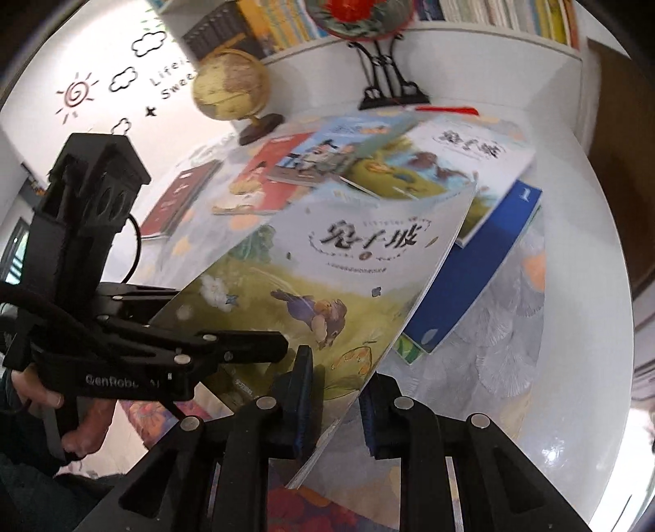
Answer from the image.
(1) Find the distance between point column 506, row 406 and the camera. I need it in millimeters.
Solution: 138 millimeters or so.
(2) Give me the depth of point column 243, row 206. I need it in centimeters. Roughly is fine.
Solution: Roughly 36 centimeters.
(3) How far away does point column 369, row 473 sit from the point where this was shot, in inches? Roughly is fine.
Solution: It's roughly 6 inches from the lens.
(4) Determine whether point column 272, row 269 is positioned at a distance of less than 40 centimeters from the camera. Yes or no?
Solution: Yes.
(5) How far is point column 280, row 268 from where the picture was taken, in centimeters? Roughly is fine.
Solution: Depth: 19 centimeters.
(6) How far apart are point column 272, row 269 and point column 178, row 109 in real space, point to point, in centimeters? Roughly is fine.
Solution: Straight line: 201 centimeters.
